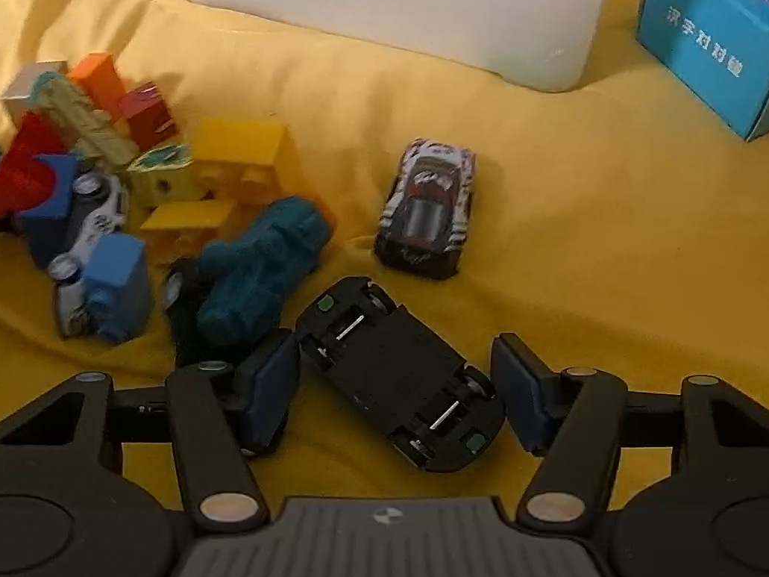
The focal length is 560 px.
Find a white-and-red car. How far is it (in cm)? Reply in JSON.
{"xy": [429, 207], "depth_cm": 17.2}
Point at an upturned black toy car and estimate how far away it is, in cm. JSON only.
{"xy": [403, 375], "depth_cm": 12.1}
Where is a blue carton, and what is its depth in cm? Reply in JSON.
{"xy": [739, 35], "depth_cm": 20.9}
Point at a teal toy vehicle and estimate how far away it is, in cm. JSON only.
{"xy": [262, 266], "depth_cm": 15.1}
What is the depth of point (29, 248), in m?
0.159
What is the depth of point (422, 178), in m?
0.180
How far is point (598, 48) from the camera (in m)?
0.266
